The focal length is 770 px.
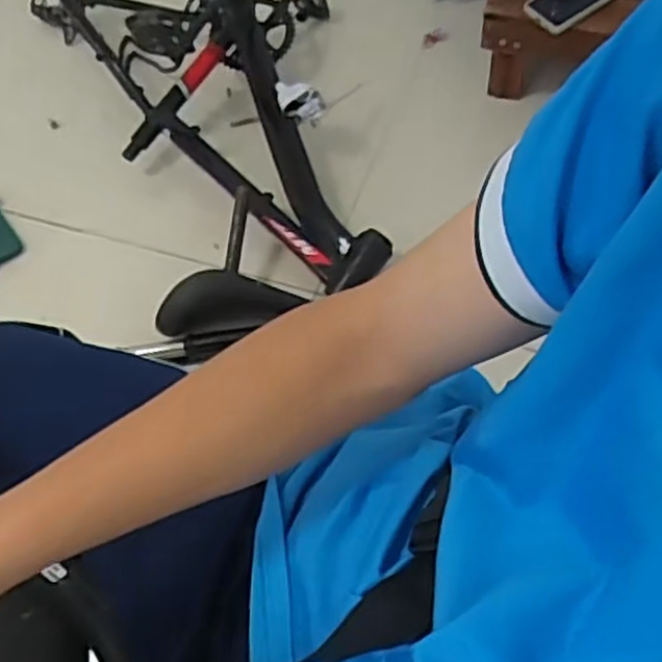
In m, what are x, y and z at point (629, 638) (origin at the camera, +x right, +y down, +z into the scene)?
(0.112, 0.115, 0.273)

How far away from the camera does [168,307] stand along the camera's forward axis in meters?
1.142

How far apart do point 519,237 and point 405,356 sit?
9.9cm

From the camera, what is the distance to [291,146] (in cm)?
130.1

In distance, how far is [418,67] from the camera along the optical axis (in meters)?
1.527

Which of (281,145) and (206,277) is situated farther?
(281,145)

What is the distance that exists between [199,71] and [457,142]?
45.8cm

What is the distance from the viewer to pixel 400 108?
55.23 inches

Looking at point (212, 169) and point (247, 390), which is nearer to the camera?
point (247, 390)

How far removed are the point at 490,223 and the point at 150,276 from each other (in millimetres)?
1030

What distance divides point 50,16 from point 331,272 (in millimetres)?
776

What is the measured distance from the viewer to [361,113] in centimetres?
137.5

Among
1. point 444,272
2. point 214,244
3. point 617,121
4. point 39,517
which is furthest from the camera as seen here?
point 214,244

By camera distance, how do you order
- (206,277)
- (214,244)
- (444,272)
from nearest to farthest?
(444,272)
(206,277)
(214,244)

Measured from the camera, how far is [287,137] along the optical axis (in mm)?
1296

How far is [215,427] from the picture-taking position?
1.265 feet

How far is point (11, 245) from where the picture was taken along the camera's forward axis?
4.275 feet

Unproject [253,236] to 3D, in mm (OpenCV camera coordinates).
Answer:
(-127, -156, 1313)

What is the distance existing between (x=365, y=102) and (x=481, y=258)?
112.4cm

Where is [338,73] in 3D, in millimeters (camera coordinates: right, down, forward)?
(17, -479, 1465)

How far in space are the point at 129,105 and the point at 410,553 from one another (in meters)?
1.184

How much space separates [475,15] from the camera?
152.5 cm
